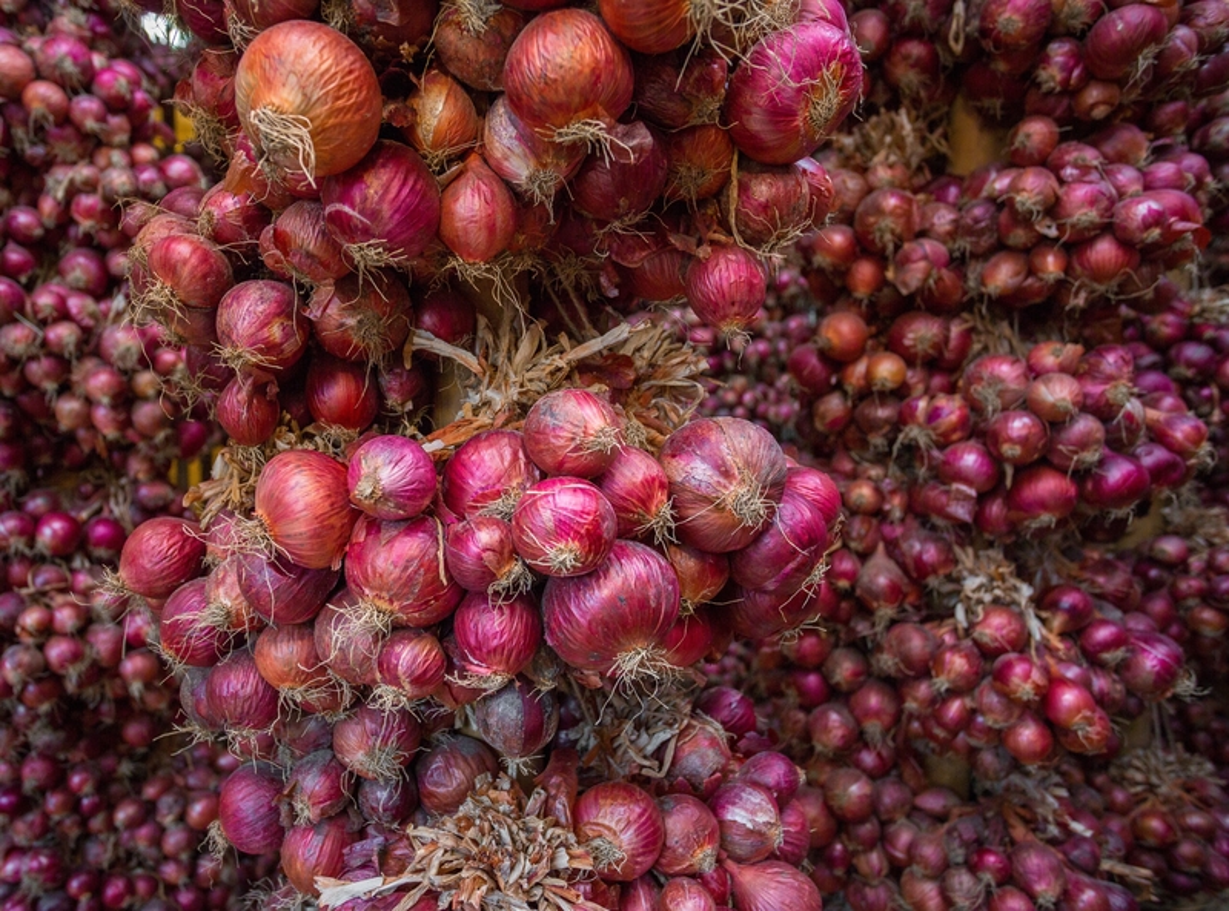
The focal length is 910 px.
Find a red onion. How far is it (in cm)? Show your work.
Location: (793, 91)
Edges: (741, 149), (845, 31)
Size in pixels = sqrt((845 - 741)^2 + (149 - 31)^2) = 157 px
True size ≈ 6.5 cm
Distance from the camera = focal length * true size / size in pixels = 910 * 6.5 / 157 = 37.7 cm
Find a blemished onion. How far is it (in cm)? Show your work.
Location: (308, 99)
Edges: (269, 28), (346, 169)
Size in pixels = sqrt((346 - 269)^2 + (169 - 28)^2) = 161 px
True size ≈ 5.9 cm
Distance from the camera = focal length * true size / size in pixels = 910 * 5.9 / 161 = 33.3 cm
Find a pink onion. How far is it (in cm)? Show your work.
Location: (613, 612)
Edges: (555, 650), (672, 572)
Size in pixels = sqrt((672 - 555)^2 + (650 - 572)^2) = 141 px
True size ≈ 5.6 cm
Distance from the camera = focal length * true size / size in pixels = 910 * 5.6 / 141 = 36.1 cm
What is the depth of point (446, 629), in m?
0.393
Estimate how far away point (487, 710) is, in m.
0.400
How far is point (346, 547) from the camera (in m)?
0.389
